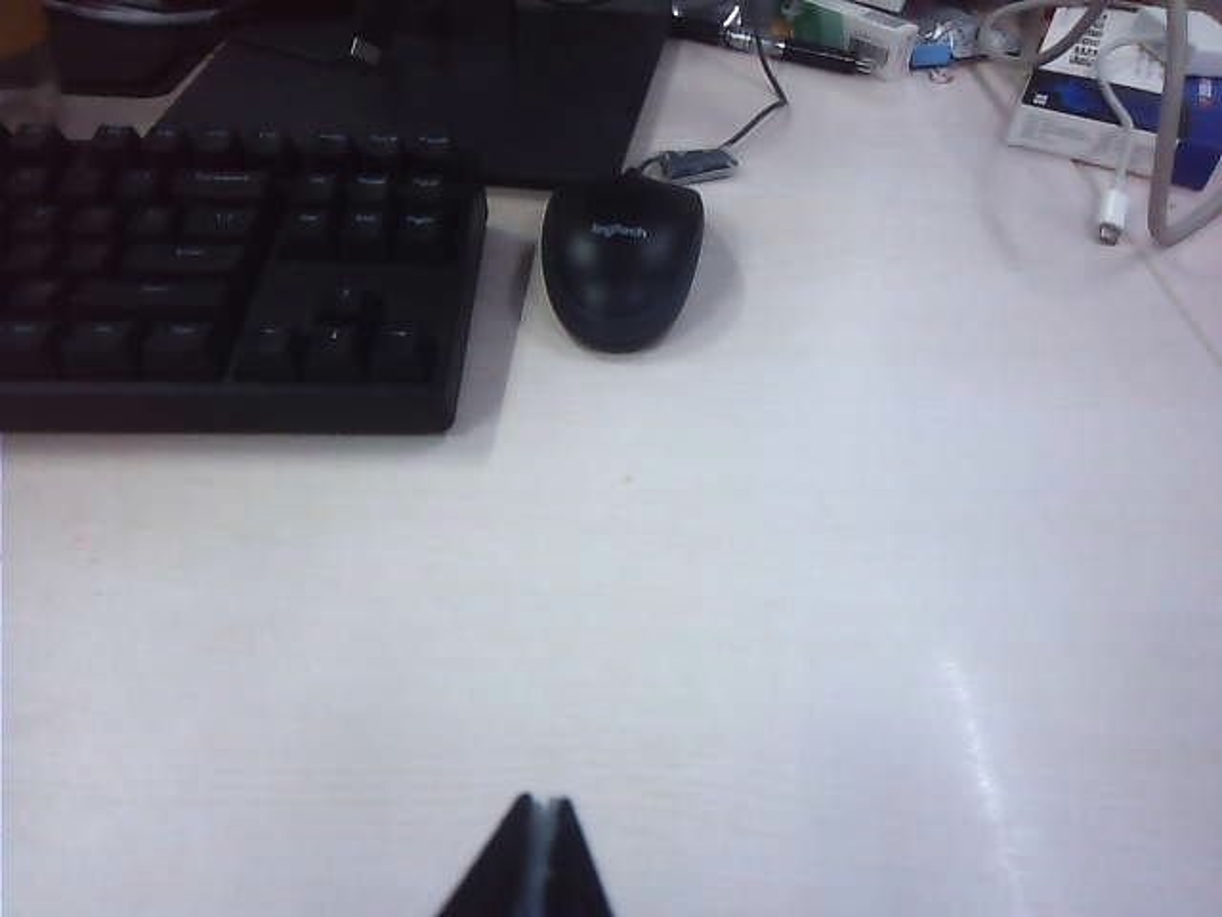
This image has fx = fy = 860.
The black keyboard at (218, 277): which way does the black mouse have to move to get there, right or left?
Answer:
Left
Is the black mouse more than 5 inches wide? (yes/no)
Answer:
No
